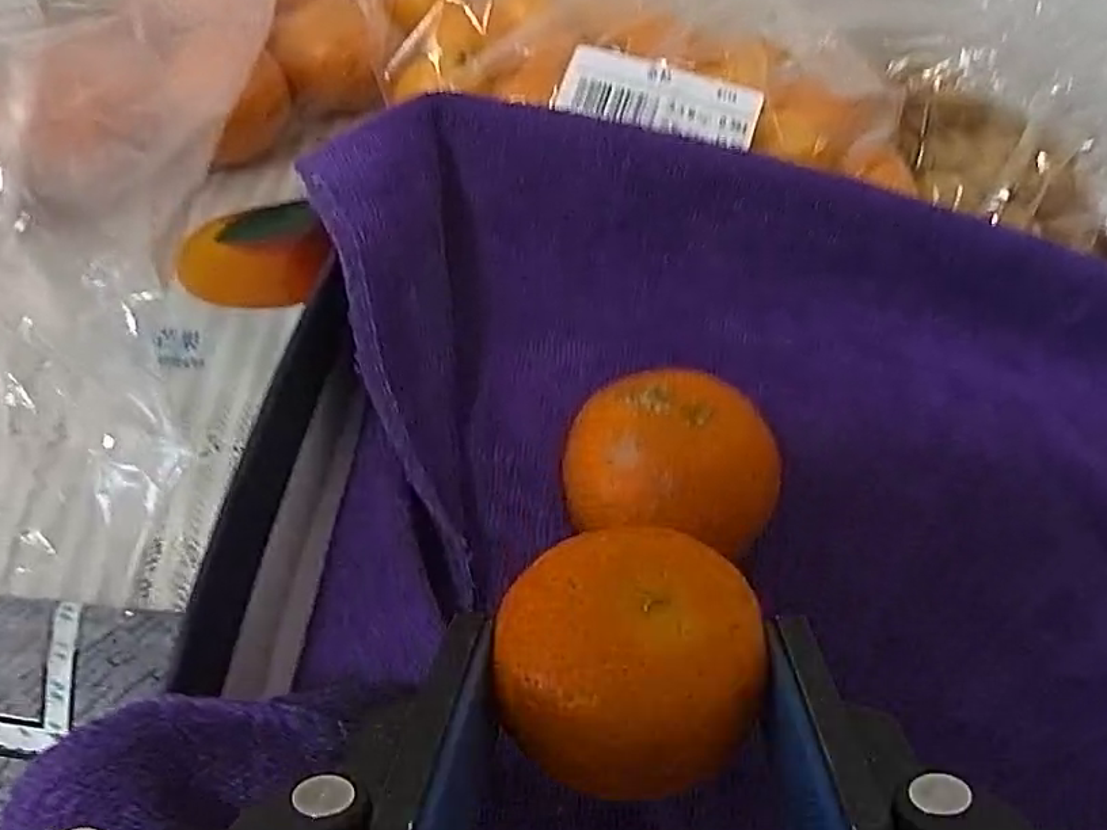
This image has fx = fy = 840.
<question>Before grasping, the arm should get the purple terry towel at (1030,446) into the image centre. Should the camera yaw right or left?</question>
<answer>right</answer>
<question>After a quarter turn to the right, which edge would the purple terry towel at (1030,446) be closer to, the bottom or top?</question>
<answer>bottom</answer>
